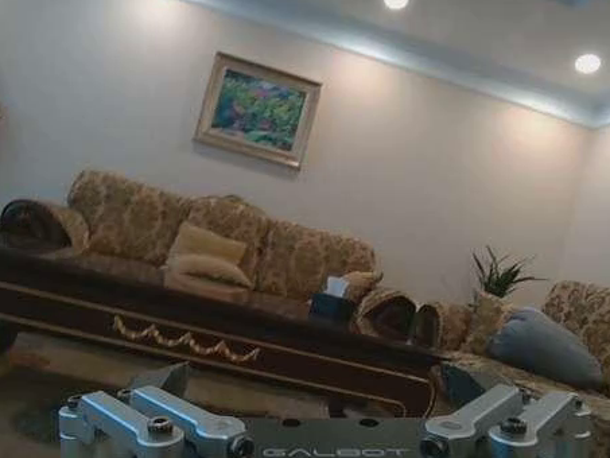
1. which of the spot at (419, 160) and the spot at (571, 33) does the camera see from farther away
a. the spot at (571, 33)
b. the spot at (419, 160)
b
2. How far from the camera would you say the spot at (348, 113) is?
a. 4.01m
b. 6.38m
a
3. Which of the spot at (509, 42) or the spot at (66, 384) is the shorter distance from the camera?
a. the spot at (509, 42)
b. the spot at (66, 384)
b
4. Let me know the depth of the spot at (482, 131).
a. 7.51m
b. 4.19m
b
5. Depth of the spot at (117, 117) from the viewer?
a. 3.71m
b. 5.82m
a
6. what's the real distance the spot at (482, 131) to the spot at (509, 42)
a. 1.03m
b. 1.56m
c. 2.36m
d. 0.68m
d
